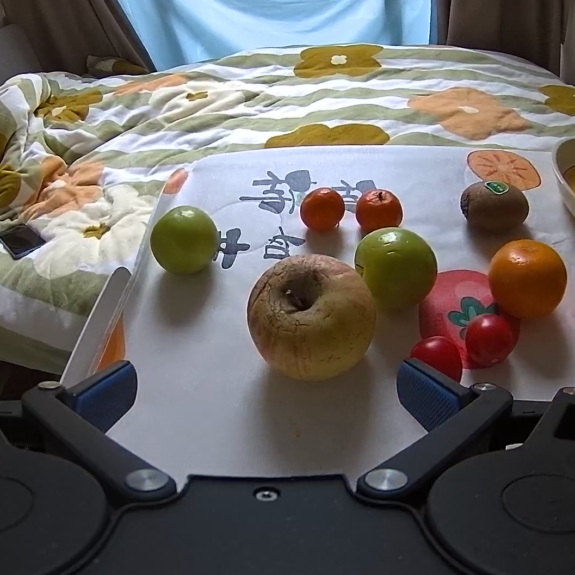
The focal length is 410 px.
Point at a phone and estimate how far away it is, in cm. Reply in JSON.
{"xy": [20, 239], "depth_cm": 74.0}
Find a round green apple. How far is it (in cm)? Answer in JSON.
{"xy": [395, 261], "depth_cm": 24.1}
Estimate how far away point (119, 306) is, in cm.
28.4
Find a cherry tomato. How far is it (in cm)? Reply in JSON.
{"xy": [437, 352], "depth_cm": 21.5}
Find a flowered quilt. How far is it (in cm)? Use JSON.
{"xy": [69, 155], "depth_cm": 95.3}
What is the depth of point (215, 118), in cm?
95.8
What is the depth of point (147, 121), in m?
1.001
